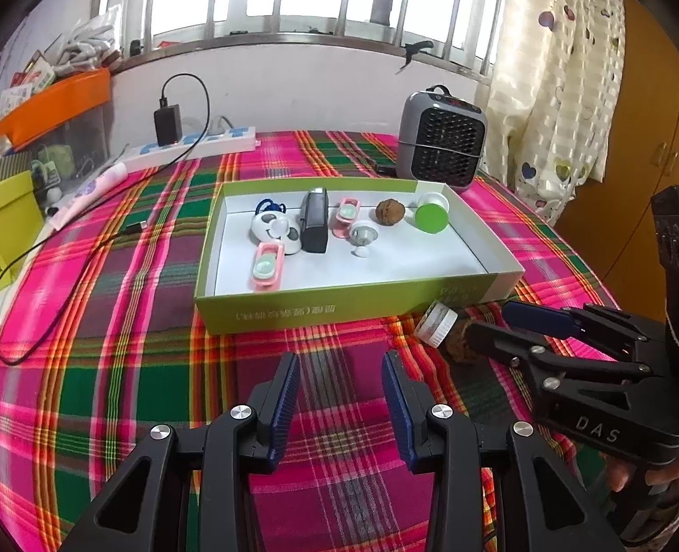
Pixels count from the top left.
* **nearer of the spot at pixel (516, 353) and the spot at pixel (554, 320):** the spot at pixel (516, 353)
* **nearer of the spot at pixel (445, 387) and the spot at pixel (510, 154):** the spot at pixel (445, 387)
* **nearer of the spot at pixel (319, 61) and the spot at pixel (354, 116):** the spot at pixel (319, 61)
